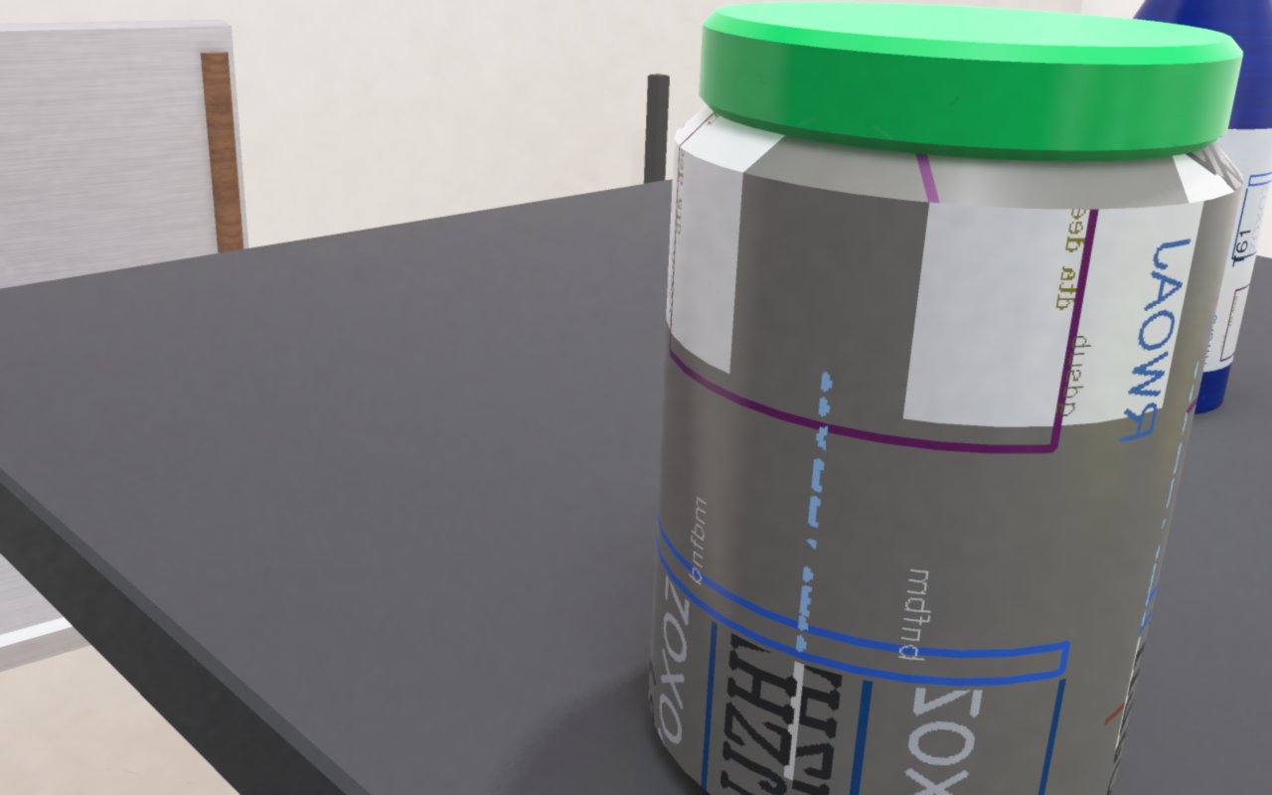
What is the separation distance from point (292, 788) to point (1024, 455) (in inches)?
6.01

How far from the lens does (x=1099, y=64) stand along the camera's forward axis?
6.26 inches

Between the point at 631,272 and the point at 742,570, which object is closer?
the point at 742,570

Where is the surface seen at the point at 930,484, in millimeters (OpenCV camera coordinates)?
(42, 12, 176)

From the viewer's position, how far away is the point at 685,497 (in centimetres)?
20.6

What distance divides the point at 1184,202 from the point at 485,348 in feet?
1.003

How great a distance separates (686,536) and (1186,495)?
20.4 cm

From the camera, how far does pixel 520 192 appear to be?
9.751 feet

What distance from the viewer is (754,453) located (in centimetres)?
18.8

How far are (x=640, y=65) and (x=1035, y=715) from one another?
3.008m

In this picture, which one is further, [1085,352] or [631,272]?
[631,272]

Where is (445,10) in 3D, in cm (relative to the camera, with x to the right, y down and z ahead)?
(-41.4, -84.2, 271.0)

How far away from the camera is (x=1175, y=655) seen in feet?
0.893

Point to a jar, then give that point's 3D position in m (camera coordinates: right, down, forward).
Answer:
(929, 390), at (0.040, -0.001, 0.172)

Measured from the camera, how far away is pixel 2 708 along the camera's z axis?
1.576 metres

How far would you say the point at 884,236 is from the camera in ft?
0.546

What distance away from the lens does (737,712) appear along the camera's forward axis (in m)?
0.204

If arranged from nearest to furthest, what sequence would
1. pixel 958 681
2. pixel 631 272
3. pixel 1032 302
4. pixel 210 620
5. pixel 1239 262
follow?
pixel 1032 302
pixel 958 681
pixel 210 620
pixel 1239 262
pixel 631 272
